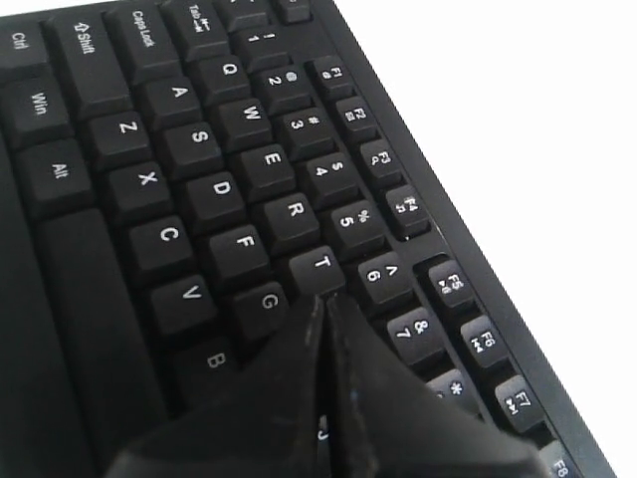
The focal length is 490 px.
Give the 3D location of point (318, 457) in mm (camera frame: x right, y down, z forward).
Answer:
(0, 60, 125)

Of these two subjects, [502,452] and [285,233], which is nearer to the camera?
[502,452]

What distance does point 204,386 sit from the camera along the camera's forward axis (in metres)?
0.124

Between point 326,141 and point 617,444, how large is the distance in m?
0.147

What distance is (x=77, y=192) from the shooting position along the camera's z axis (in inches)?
5.41

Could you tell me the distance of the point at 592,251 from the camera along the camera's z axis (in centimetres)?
20.8

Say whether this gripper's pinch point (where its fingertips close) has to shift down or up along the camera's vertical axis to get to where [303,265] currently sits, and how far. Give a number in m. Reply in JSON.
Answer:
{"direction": "up", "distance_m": 0.020}

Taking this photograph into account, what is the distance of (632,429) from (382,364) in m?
0.149

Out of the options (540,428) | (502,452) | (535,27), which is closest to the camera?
(502,452)

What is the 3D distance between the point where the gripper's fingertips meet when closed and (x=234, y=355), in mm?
25

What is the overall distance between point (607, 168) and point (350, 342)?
0.643 ft

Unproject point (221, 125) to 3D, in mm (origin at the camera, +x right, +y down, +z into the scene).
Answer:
(-31, -30, 158)

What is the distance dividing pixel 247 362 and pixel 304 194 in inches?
2.09

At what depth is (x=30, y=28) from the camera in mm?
157

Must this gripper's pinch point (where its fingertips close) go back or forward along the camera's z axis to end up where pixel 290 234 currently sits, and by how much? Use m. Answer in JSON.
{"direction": "forward", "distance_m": 0.026}

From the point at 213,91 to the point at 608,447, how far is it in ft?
0.600

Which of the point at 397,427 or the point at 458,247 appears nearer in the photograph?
the point at 397,427

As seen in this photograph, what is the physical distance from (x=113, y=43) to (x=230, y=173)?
0.203 feet

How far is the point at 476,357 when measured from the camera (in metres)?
0.142

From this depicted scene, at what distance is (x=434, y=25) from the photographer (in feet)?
0.781

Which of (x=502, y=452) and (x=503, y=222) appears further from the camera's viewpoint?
(x=503, y=222)

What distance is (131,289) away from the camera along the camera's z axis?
5.19 inches

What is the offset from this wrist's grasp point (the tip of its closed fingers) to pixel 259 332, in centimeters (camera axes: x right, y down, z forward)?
(-1.7, -0.3, 1.2)

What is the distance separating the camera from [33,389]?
11.8 cm

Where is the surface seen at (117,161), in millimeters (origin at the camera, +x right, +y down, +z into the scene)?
(-59, -17, 145)

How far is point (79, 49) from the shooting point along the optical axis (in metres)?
0.157

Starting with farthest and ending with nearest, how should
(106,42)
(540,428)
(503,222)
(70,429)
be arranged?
1. (503,222)
2. (106,42)
3. (540,428)
4. (70,429)
